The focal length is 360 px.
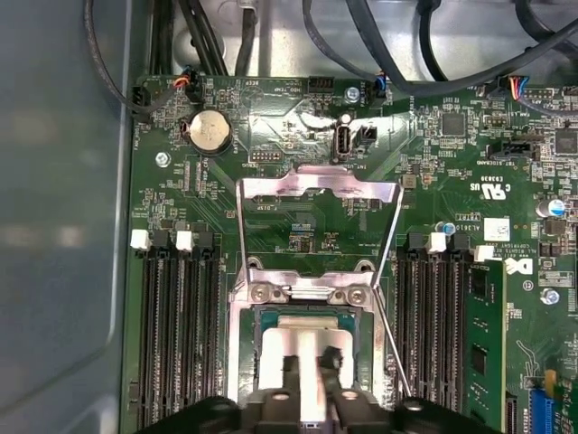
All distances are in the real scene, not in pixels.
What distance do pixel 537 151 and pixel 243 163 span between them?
0.15m

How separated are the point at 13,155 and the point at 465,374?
7.92 inches

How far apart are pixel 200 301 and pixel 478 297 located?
0.427ft

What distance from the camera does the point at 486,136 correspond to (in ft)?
0.59

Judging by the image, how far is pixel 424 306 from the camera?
174 mm

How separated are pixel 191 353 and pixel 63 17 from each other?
5.90 inches

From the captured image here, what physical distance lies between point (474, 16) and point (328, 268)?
16.3 centimetres

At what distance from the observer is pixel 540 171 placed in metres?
0.18

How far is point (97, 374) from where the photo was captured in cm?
15.8

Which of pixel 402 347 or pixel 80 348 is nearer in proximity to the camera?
pixel 80 348

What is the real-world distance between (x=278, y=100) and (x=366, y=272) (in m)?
0.10

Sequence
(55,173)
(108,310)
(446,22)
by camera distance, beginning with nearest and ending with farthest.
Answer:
(55,173) → (108,310) → (446,22)

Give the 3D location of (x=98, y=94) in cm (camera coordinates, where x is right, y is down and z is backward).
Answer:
(-8.1, -5.5, -15.3)

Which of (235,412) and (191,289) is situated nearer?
(235,412)

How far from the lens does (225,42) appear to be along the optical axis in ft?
0.66

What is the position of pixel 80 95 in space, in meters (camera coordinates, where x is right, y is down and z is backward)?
(-0.082, -0.050, -0.140)

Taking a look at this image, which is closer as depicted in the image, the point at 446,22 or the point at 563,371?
the point at 563,371

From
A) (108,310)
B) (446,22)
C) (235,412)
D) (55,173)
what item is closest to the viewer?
(235,412)

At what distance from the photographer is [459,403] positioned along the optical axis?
171mm

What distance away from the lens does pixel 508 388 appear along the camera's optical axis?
176 millimetres

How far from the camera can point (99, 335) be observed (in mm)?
159

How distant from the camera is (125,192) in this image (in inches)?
6.98

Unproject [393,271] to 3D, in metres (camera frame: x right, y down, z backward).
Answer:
(0.052, 0.025, -0.177)
